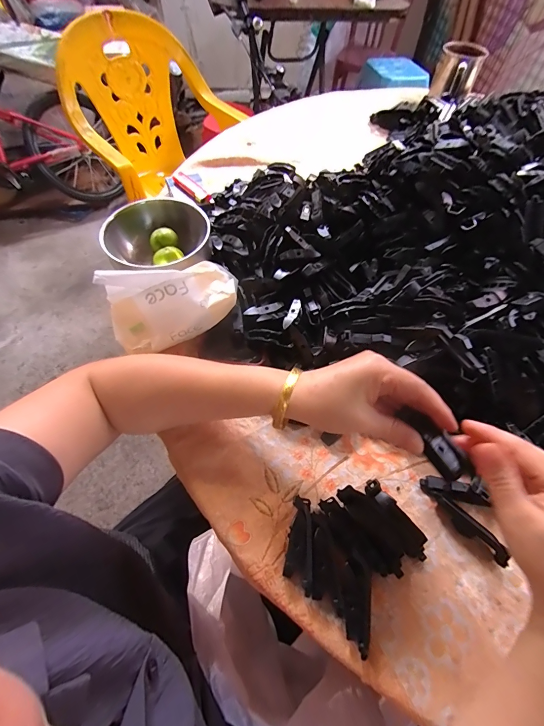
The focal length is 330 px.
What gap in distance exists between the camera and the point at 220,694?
1.159 feet

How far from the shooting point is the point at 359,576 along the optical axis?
0.27 metres

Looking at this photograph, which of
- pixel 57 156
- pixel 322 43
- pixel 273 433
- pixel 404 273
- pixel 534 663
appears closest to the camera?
pixel 534 663

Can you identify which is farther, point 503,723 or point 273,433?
point 273,433

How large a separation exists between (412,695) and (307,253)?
0.42 meters

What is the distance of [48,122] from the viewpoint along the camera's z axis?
55.60 inches

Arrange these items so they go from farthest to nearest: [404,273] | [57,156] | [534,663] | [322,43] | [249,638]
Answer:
[322,43] > [57,156] > [249,638] > [404,273] > [534,663]

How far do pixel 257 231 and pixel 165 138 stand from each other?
1.14 meters

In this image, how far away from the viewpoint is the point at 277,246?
403 millimetres

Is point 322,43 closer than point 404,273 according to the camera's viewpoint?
No

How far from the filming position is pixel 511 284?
358 millimetres

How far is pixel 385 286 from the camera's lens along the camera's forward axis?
1.287 ft

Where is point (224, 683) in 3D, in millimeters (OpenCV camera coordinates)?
(-51, 346, 356)

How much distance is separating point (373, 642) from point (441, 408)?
0.20 m

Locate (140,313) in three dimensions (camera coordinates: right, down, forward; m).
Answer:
(-0.142, -0.053, 0.355)

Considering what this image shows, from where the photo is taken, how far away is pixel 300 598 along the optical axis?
0.909 feet

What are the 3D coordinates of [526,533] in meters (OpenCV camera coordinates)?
(0.161, 0.108, 0.208)

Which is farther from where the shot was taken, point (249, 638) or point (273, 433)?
point (249, 638)

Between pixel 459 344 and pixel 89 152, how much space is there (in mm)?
1790

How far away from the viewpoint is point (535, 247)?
14.25 inches

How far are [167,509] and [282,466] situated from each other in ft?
0.97

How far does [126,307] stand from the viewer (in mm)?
351

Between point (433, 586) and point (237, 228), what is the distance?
446 mm
